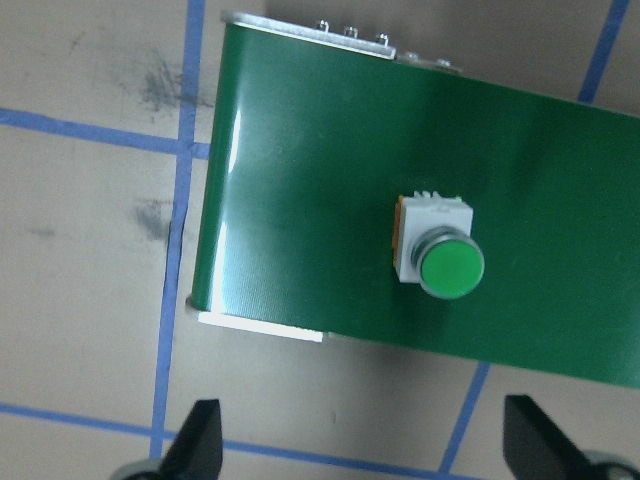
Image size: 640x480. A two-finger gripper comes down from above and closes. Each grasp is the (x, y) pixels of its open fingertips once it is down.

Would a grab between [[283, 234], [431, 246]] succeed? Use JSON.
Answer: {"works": false, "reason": "finger_hits_object"}

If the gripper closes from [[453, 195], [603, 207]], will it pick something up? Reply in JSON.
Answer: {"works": false, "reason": "finger_hits_object"}

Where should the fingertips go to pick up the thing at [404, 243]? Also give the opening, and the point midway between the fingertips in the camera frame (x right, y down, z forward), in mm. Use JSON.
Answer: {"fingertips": [[375, 238], [485, 236]], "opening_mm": 55, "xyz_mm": [52, 0, 231]}

